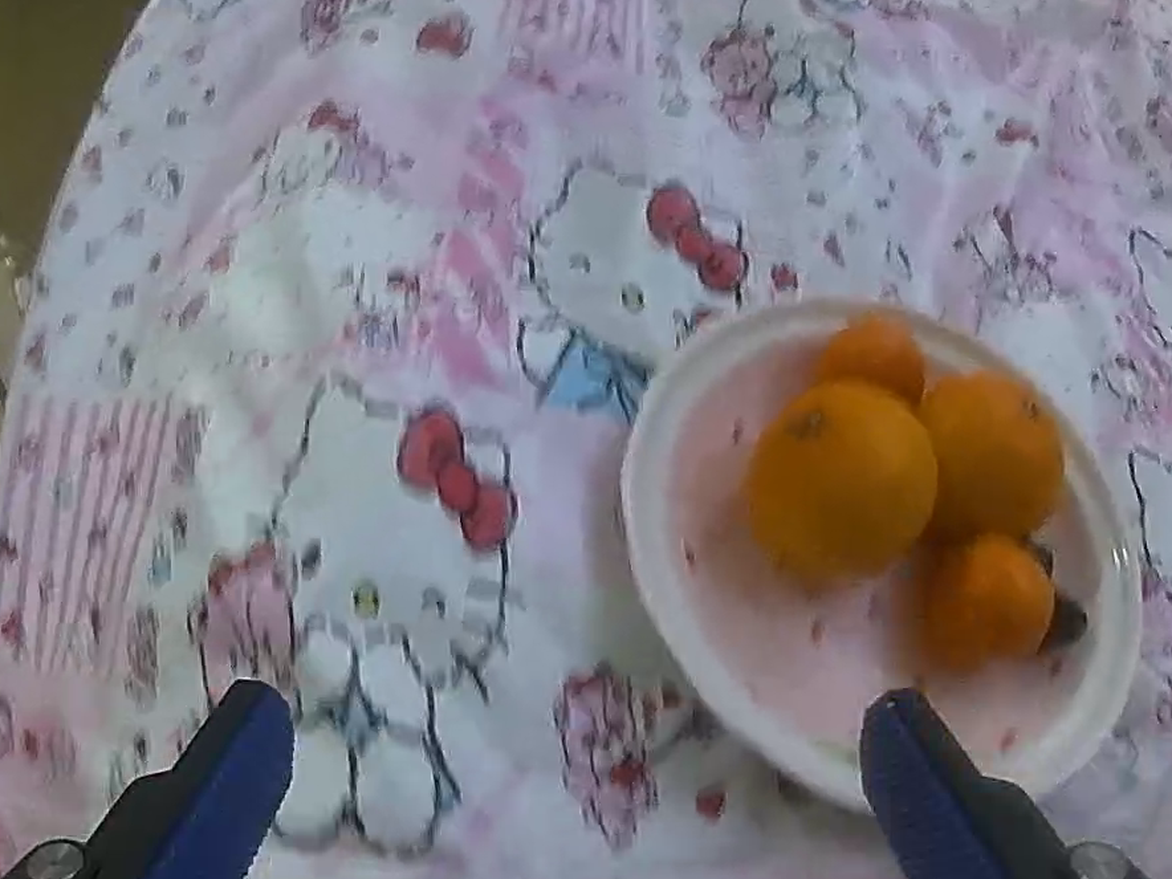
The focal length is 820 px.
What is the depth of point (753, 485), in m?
0.25
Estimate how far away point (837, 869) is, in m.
0.21
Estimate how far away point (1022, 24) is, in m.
0.43
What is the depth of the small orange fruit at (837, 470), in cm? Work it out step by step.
Actual span ≈ 6.0 cm
Edges: (820, 384), (859, 578)
Apparent span = √((859 − 820)² + (578 − 384)²) = 198 px
Depth = focal length × actual span ÷ apparent span = 820 × 6.0 ÷ 198 = 24.8 cm
